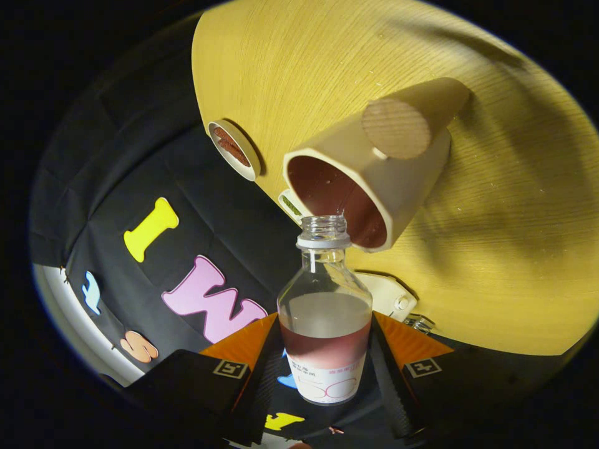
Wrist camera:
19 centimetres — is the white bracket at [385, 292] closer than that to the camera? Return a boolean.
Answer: False
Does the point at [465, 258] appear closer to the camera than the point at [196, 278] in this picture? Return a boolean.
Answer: True
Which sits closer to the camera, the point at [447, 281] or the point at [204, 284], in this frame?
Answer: The point at [447, 281]
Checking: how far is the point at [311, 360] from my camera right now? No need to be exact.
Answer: 10 centimetres
